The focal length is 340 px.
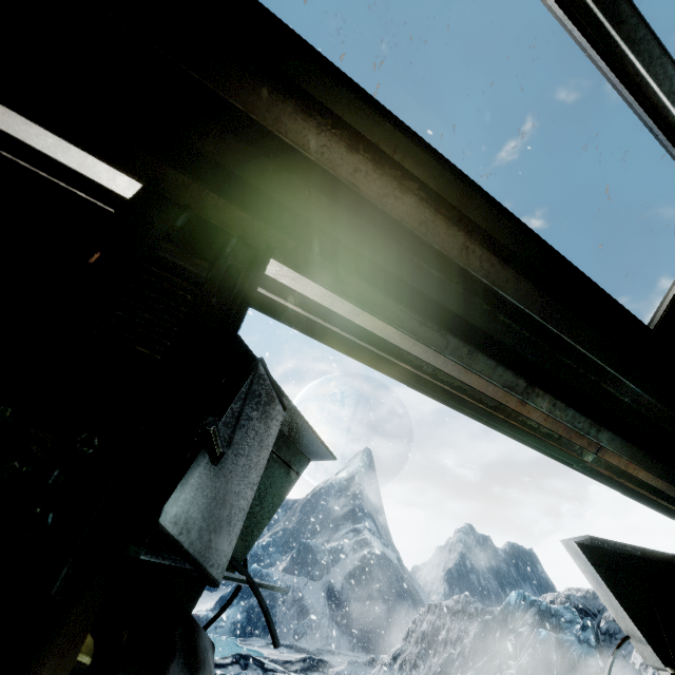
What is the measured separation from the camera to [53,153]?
0.79 meters

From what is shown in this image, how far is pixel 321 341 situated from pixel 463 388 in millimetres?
560

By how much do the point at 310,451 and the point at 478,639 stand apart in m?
19.6

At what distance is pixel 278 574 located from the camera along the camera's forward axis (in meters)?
42.2

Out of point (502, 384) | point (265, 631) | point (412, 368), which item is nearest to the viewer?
point (412, 368)

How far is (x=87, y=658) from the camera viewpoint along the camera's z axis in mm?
642

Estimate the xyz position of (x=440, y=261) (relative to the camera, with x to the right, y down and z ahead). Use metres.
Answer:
(0.34, -0.25, 1.11)

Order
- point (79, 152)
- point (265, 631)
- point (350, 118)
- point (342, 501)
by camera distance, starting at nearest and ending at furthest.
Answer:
point (79, 152)
point (350, 118)
point (265, 631)
point (342, 501)

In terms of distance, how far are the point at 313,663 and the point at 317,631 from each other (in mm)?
16070

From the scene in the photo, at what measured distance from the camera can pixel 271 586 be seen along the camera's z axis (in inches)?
48.1

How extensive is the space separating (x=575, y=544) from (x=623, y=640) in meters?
0.57

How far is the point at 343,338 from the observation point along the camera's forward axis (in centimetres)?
109

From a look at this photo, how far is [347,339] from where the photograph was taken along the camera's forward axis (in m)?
1.10

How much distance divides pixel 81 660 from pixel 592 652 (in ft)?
62.0

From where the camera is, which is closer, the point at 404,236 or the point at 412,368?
the point at 404,236

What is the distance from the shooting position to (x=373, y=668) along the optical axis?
19844 millimetres

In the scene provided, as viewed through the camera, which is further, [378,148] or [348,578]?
[348,578]

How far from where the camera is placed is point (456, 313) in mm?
1169

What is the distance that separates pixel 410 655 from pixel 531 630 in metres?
8.83

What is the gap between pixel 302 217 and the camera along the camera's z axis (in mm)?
967

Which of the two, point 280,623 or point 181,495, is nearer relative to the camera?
point 181,495

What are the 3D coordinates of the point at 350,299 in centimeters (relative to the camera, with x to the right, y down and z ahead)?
(4, -12, 106)

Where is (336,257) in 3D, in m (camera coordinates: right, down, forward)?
(0.00, -0.24, 1.02)
